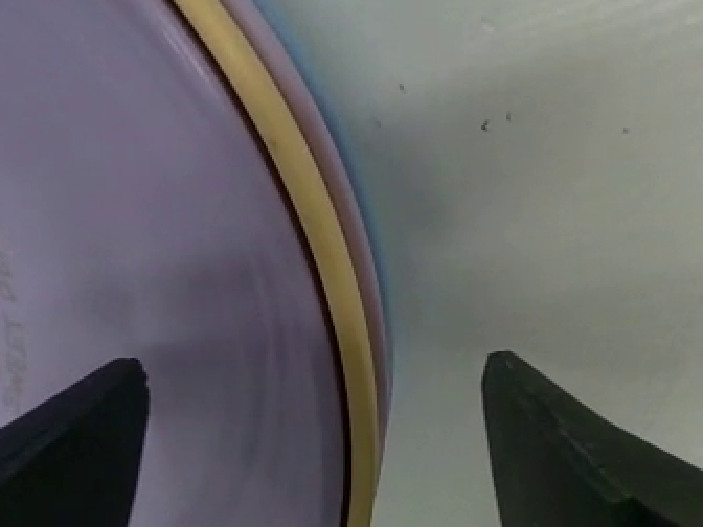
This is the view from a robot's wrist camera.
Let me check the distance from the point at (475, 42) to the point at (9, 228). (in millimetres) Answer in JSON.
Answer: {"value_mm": 97}
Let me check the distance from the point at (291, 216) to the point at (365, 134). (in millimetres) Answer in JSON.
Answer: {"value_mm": 52}
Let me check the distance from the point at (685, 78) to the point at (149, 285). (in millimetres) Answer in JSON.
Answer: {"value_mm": 104}
